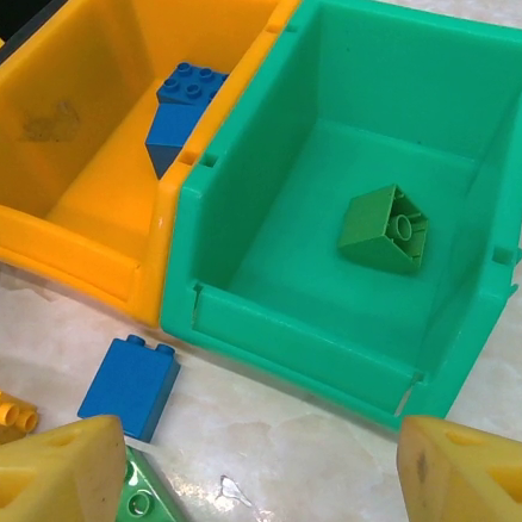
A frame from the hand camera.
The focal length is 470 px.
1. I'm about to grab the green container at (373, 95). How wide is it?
About 4.7 inches.
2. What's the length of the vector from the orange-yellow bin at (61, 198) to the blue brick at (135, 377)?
Straight line: 5.1 inches.
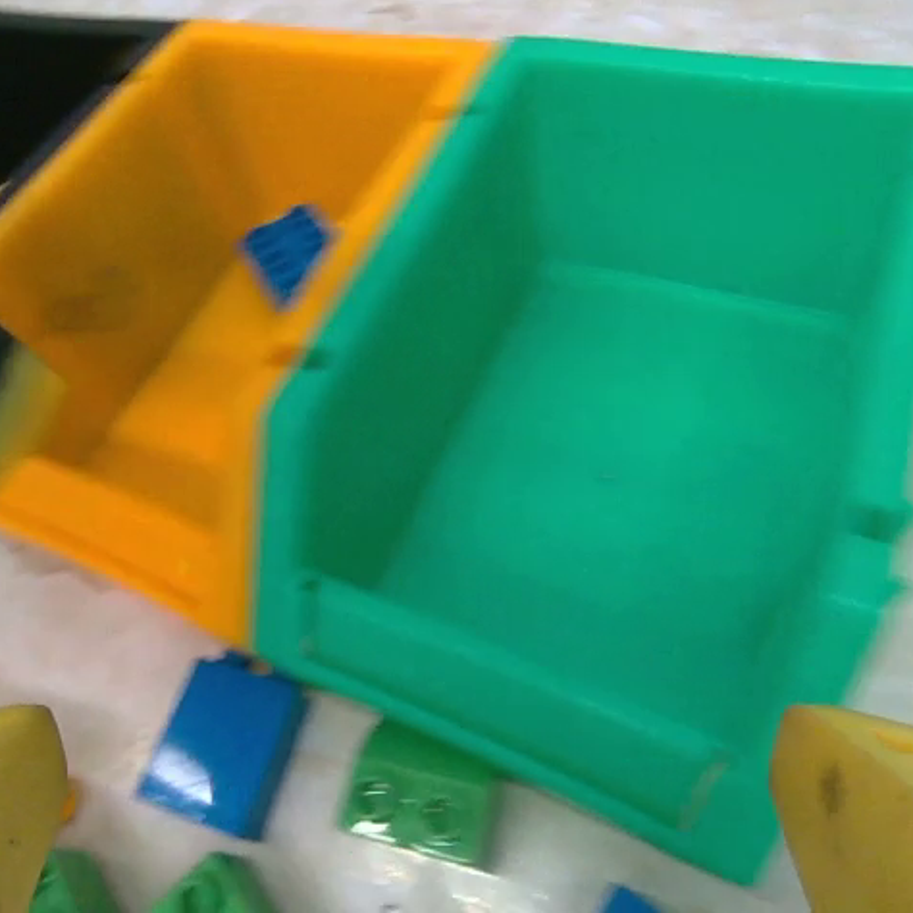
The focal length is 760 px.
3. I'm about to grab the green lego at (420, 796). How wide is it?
About 0.9 inches.
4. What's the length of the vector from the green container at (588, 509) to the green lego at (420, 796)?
Straight line: 3.7 inches.
